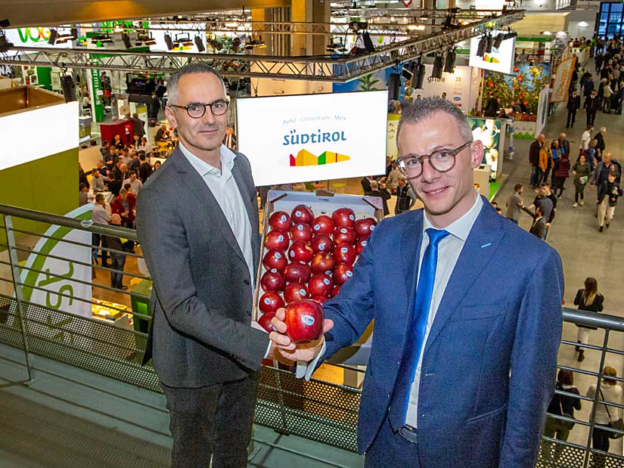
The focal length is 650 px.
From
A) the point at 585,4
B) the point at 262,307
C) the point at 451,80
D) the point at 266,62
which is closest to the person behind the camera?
the point at 262,307

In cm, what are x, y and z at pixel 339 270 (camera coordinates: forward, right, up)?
(292, 13, -16)

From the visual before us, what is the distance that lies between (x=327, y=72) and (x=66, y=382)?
976cm

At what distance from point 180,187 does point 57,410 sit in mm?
1843

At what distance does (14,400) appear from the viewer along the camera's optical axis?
331 centimetres

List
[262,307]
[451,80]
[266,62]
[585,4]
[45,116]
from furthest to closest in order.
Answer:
1. [585,4]
2. [451,80]
3. [266,62]
4. [45,116]
5. [262,307]

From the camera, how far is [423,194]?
1.61m

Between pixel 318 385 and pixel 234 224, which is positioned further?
pixel 318 385

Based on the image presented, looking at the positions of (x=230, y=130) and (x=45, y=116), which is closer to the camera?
(x=45, y=116)

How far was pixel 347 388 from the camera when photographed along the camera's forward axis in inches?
110

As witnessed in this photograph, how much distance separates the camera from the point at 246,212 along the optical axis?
7.35 feet

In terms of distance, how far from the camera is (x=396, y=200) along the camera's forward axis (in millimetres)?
12565

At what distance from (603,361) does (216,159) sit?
149 centimetres

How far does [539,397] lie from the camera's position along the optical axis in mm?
1576

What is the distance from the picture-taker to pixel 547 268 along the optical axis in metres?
1.53

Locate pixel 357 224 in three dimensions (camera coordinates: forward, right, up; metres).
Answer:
(3.19, 0.22, 0.05)

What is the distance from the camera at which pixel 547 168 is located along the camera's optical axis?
14556 mm

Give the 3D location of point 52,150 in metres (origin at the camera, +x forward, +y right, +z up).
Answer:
(9.17, -3.68, 1.18)

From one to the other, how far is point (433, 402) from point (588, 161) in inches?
535

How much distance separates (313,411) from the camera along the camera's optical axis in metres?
3.34

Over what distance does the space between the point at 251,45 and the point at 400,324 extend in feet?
42.1

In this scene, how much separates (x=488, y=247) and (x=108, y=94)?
2411 cm

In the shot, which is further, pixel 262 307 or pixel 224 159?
pixel 262 307
